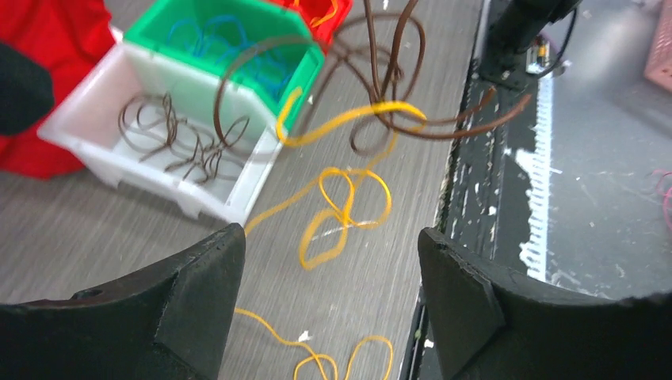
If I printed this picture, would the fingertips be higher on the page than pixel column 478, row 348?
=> yes
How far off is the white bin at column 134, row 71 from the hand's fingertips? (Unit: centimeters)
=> 32.1 centimetres
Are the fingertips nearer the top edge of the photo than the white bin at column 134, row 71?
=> no
